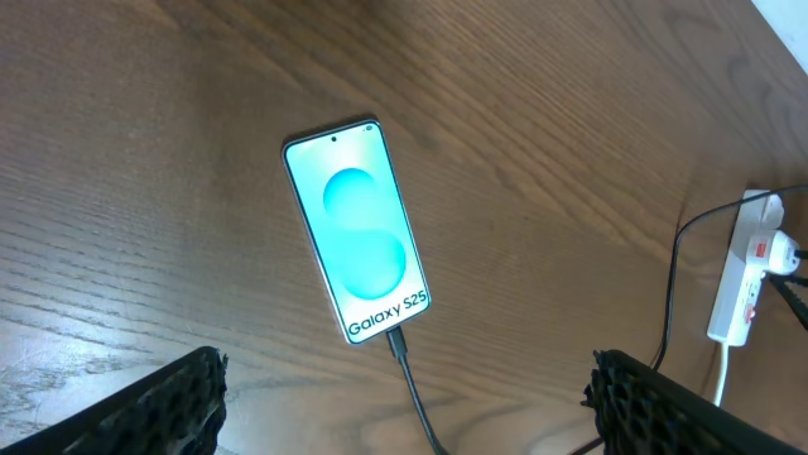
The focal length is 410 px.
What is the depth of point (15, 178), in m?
0.20
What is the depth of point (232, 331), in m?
0.26
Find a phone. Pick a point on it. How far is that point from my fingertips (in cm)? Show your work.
Where the fingertips would meet: pixel (403, 373), depth ≈ 9.5 cm
Phone: pixel (337, 158), depth ≈ 26.7 cm
Forward = object depth − fingertip depth = 26.7 − 9.5 = 17.2 cm
Right of the fingertips ≈ -4.5 cm
Down from the fingertips ≈ -7.9 cm
Straight-line distance = √(forward² + right² + down²) = √(17.2² + (-4.5)² + (-7.9)²) = 19.5 cm
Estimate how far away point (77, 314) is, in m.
0.22
